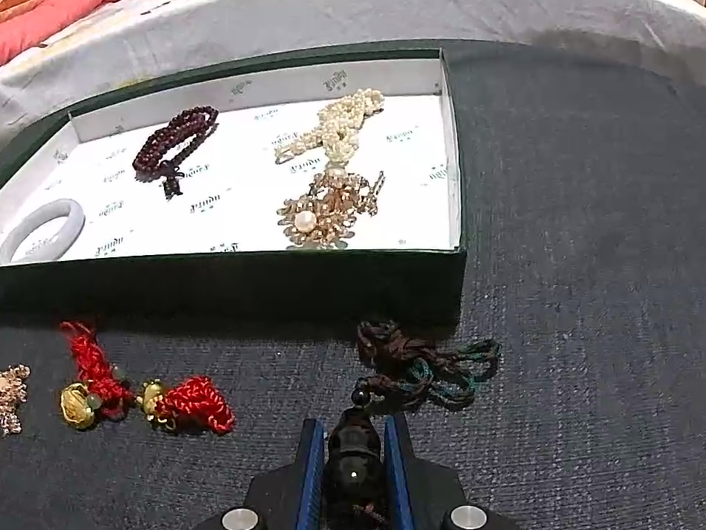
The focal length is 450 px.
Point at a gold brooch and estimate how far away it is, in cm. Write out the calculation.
Location: (317, 219)
Edge pixels: (284, 206), (377, 209)
Apparent size = √((377 - 284)² + (209 - 206)²) = 93 px
Real size ≈ 4.4 cm
Depth = focal length × real size / apparent size = 450 × 4.4 / 93 = 21.3 cm
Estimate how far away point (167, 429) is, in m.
0.148
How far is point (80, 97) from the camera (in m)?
0.529
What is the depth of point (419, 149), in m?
0.239
